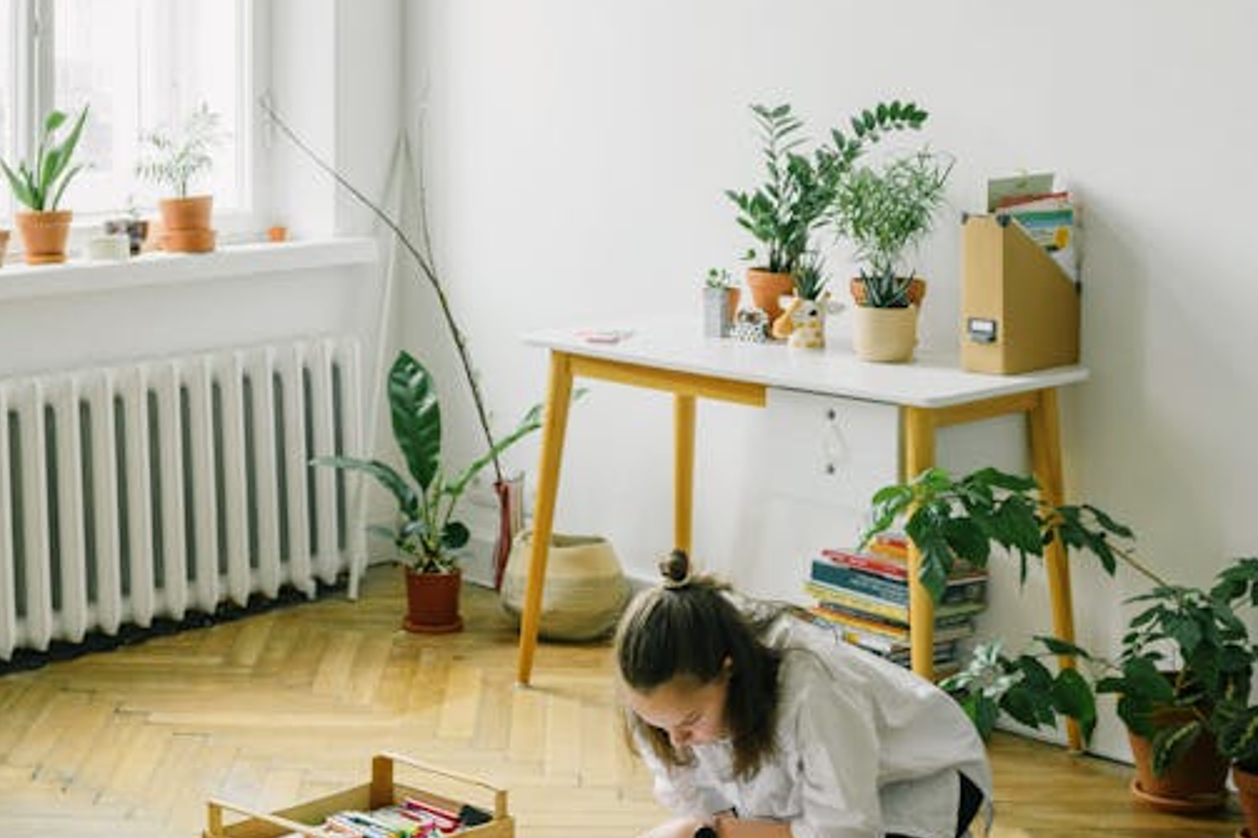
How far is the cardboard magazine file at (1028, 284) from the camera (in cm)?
418.0
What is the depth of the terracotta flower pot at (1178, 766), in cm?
400.0
